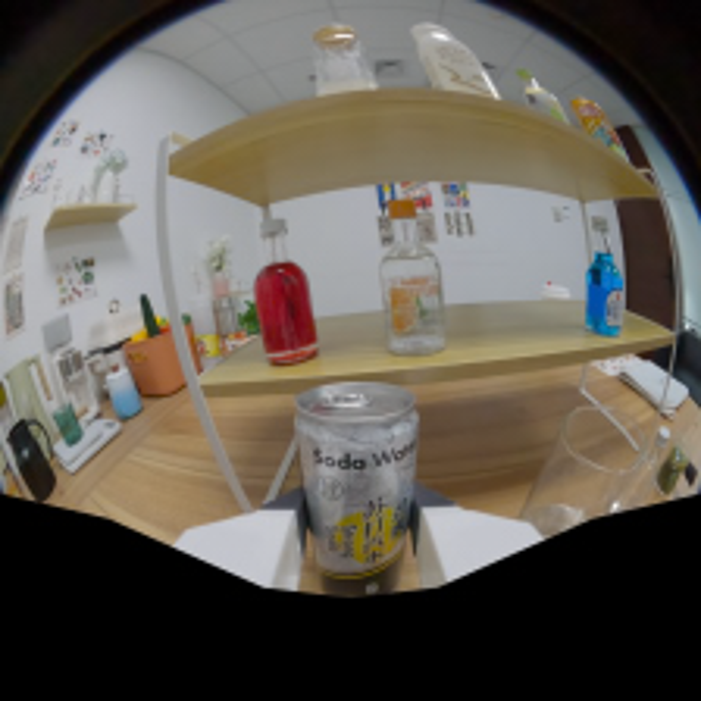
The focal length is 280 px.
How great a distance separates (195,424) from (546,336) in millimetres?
517

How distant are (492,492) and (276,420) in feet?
1.08

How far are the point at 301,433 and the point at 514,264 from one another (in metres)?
2.21

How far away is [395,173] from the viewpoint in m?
0.24

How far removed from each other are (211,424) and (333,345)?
11.1 cm

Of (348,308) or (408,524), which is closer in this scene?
(408,524)

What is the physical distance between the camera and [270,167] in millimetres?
187

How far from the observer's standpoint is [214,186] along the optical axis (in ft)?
0.62

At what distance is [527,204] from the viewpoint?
1.57m

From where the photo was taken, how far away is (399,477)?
0.09m

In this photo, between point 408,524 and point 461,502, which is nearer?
point 408,524

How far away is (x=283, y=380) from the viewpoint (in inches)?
6.25

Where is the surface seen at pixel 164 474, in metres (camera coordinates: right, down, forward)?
(-0.261, 0.171, 0.288)

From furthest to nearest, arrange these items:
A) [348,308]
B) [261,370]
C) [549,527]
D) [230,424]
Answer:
[348,308], [230,424], [261,370], [549,527]

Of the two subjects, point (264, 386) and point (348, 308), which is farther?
point (348, 308)

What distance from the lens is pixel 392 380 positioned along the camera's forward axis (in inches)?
5.97

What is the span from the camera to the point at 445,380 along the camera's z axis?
14.9cm

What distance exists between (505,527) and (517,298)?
7.277 ft

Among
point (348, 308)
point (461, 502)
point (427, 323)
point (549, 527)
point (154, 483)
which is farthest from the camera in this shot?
point (348, 308)

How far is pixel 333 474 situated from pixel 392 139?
8.68 inches

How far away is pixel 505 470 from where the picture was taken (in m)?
0.24

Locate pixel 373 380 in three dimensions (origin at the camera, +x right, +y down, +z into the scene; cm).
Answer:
(1.3, 1.6, 15.3)

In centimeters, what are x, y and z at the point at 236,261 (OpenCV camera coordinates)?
(-74.8, -59.7, 161.1)
